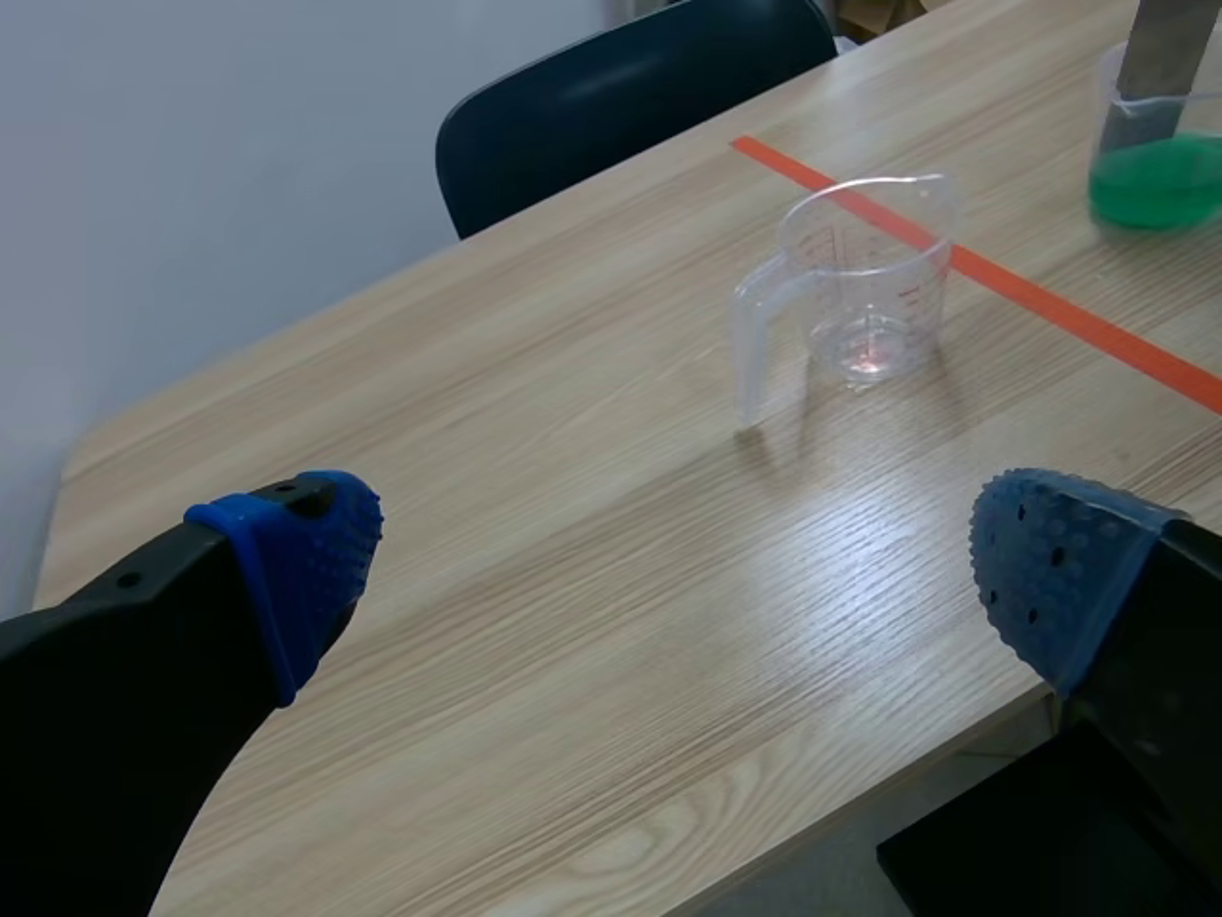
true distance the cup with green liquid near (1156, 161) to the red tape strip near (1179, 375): 14 cm
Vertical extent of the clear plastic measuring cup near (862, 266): 8 cm
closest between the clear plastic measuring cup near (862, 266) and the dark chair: The clear plastic measuring cup
